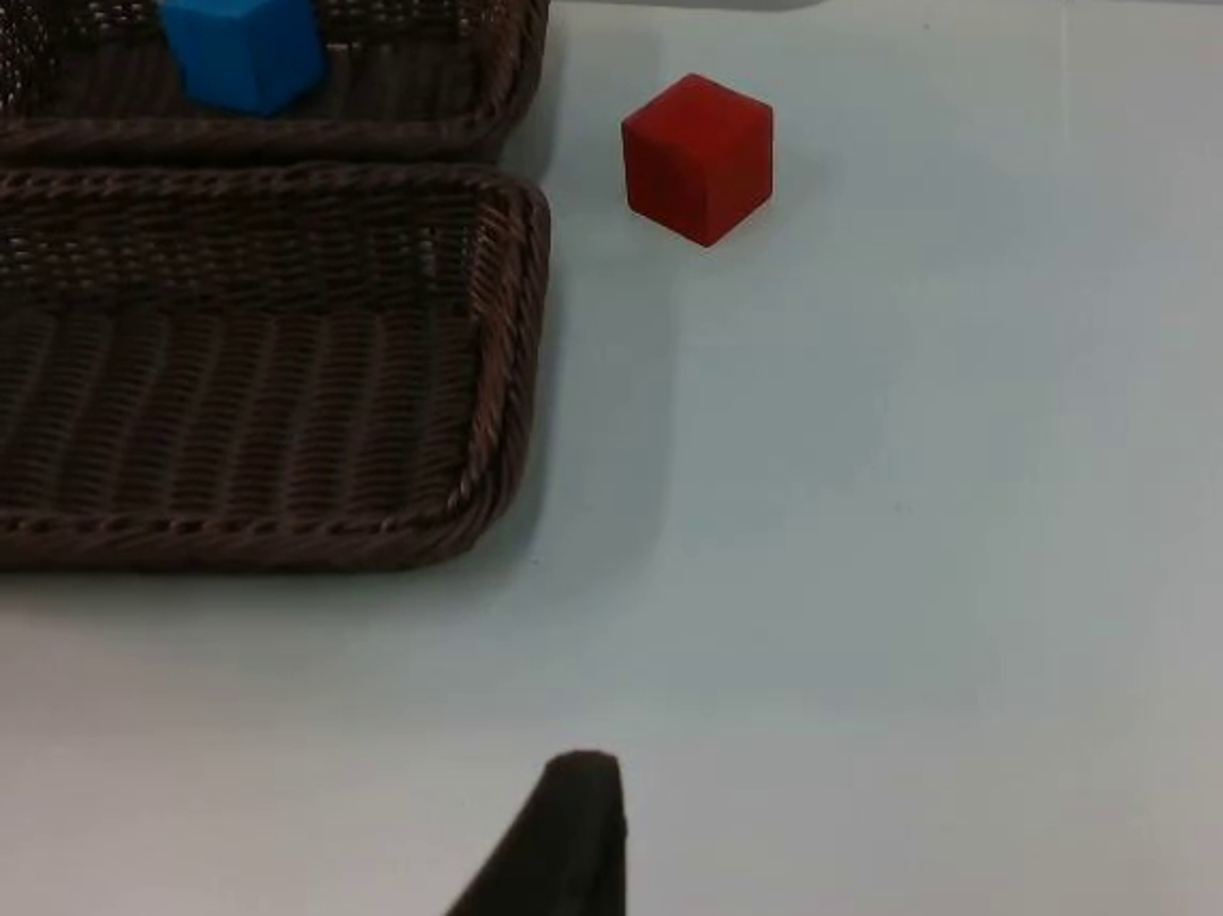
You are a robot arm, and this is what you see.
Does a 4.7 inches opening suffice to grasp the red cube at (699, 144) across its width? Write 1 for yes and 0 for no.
1

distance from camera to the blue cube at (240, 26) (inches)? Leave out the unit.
23.6

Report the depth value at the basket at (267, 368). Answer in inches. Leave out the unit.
21.0

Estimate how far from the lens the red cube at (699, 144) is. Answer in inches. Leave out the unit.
22.2

